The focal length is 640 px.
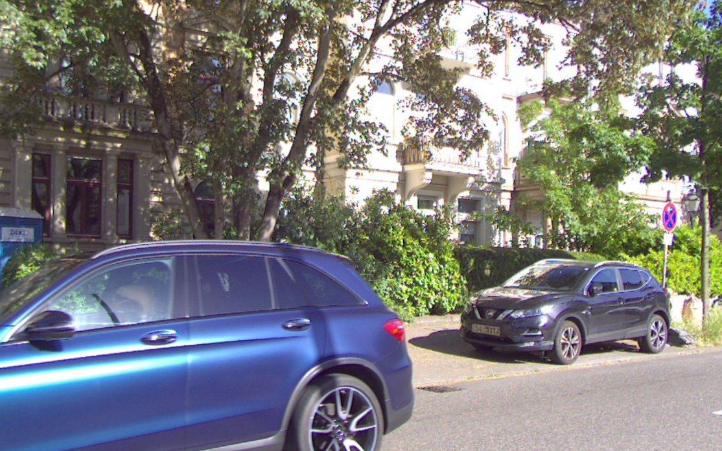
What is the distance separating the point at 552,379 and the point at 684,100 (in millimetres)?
8282

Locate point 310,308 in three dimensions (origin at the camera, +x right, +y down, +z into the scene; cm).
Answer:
(-35, 54, 435)

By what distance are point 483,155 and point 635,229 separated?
6770mm

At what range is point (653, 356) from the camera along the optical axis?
11443 millimetres

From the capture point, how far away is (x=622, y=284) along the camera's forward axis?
39.7 ft

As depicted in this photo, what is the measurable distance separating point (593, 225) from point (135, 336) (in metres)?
20.6

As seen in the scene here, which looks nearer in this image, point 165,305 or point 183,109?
point 165,305

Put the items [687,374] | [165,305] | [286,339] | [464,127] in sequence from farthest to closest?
[464,127]
[687,374]
[165,305]
[286,339]

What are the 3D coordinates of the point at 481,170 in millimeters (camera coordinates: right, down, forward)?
(4642, -2059, 26355)

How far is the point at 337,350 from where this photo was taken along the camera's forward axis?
435 cm

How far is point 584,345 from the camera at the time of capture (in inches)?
487

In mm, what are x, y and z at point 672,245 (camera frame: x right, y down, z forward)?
(10677, 692, 24204)

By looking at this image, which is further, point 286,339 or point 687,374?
point 687,374

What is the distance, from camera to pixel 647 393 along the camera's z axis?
7.94m

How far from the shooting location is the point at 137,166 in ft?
57.4

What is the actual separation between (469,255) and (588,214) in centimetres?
825

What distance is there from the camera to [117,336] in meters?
3.50

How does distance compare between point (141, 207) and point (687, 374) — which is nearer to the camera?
point (687, 374)

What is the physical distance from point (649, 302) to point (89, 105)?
15.0 m

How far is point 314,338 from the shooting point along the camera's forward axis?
427 cm

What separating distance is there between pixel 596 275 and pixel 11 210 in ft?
40.3

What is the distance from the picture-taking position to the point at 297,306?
14.2 feet

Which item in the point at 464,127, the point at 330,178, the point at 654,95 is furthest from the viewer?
the point at 330,178
